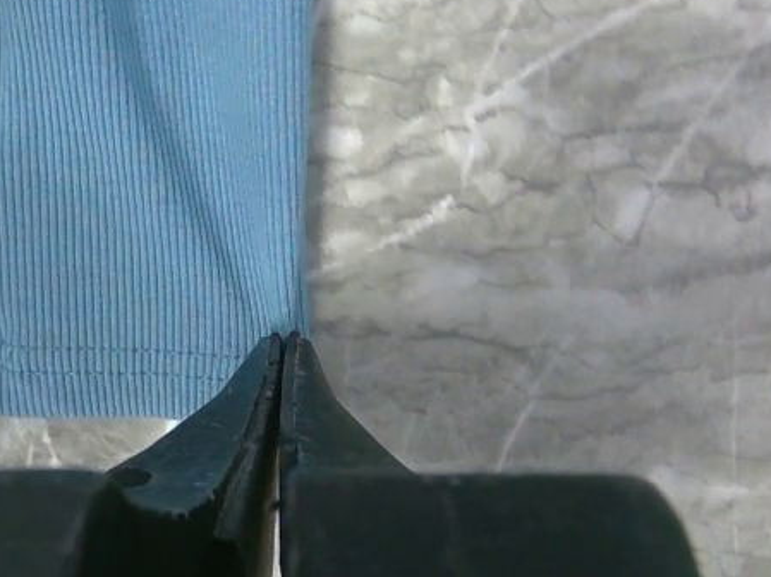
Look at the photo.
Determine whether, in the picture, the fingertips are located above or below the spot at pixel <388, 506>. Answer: above
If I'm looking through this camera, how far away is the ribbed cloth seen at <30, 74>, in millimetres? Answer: approximately 139 mm
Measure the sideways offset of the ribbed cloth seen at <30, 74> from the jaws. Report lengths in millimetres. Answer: 53 mm left
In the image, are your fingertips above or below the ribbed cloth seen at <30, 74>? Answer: below
